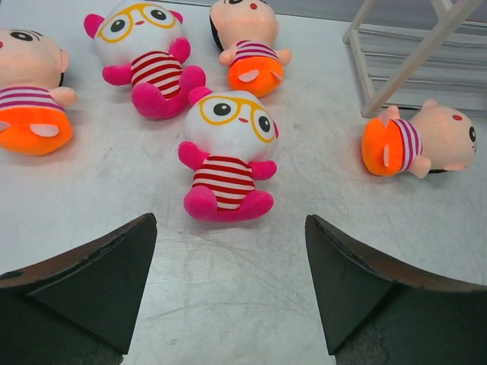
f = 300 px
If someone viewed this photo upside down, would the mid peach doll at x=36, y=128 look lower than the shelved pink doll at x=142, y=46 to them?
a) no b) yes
a

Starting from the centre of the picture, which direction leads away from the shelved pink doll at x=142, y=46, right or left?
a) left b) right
b

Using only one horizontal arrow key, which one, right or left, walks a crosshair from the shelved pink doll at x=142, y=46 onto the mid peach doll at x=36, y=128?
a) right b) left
b

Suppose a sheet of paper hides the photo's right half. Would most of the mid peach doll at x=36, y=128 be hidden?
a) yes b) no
b

